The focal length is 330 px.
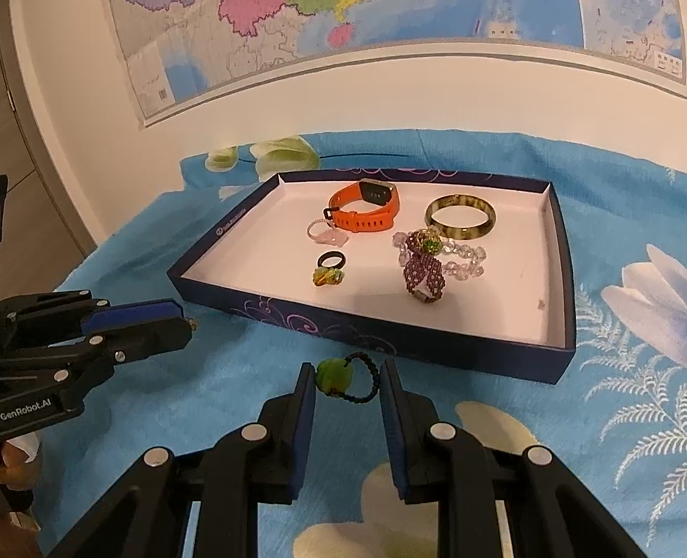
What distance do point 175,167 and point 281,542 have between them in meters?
0.704

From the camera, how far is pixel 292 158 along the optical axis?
44.3 cm

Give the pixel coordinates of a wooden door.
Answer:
(0, 113)

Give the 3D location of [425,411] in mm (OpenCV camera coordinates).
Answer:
(25, 40, 90)

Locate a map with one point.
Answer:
(396,7)

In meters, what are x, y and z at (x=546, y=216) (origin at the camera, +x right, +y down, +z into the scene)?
(0.177, -0.057, 0.239)

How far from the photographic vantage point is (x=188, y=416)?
0.578 ft

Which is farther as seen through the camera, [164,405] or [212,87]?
[212,87]

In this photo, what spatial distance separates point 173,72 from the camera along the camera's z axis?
43.8 centimetres

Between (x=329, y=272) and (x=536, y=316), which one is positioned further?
(x=329, y=272)

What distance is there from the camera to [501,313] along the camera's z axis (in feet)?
0.610

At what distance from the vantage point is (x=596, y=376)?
0.135m

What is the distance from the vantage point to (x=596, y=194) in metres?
0.264

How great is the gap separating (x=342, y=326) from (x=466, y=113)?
0.292 meters

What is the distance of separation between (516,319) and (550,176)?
0.210 meters

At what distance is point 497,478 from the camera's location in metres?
0.063

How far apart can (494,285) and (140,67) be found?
2.344 feet

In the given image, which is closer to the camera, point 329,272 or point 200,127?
point 329,272

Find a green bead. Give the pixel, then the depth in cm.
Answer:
[336,376], 12.0 cm

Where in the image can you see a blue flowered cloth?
(660,376)

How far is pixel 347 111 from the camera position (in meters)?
0.383
